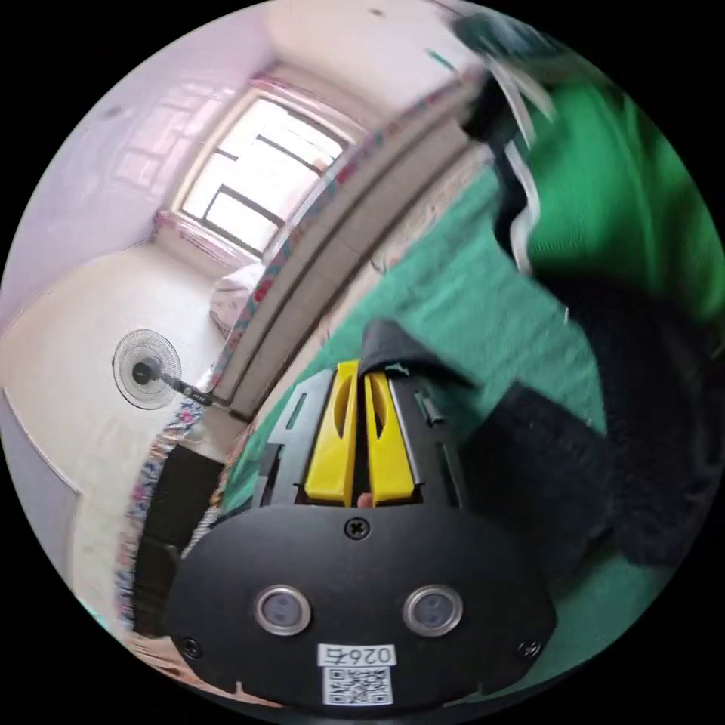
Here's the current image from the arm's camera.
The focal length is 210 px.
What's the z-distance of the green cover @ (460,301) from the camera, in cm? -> 37.1 centimetres
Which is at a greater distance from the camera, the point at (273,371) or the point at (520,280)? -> The point at (273,371)
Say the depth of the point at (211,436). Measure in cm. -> 175.6 centimetres
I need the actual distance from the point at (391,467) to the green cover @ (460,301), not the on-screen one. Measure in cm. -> 38.8 centimetres
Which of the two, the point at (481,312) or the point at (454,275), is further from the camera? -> The point at (454,275)
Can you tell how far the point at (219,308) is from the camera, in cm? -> 276.5 centimetres
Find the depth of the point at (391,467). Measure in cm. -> 6.7 centimetres
